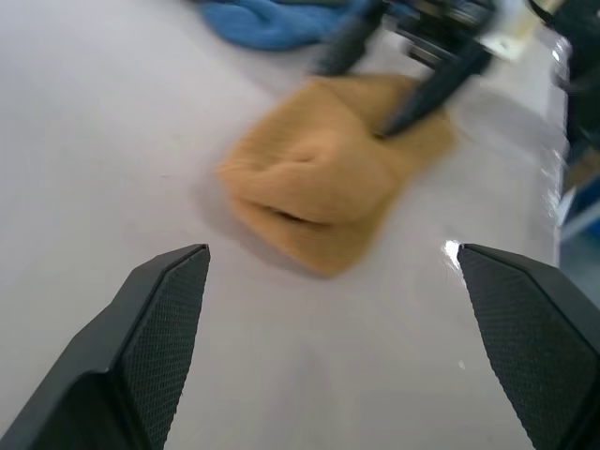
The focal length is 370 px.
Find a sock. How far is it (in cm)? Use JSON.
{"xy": [329, 187], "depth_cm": 14.8}
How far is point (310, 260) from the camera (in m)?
0.145
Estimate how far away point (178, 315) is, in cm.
7.8
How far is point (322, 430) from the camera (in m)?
0.115
